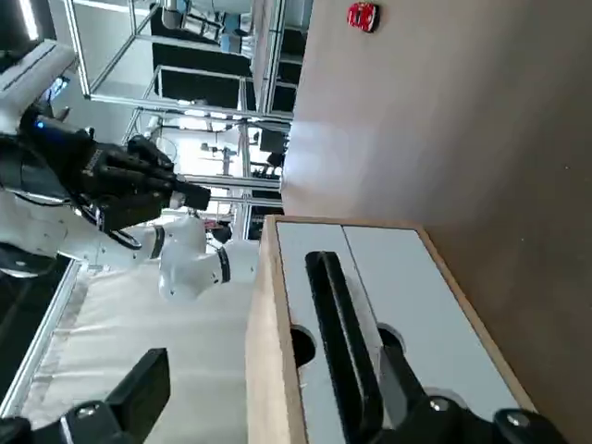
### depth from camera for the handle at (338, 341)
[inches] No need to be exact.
That's 12 inches.

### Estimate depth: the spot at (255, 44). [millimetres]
About 2509 millimetres from the camera.

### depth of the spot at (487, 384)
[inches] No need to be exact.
It's roughly 12 inches from the lens.

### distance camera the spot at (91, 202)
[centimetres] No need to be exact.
Maybe 40 centimetres.

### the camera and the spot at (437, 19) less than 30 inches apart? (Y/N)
Y

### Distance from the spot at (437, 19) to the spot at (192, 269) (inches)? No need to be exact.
Looks like 28 inches.

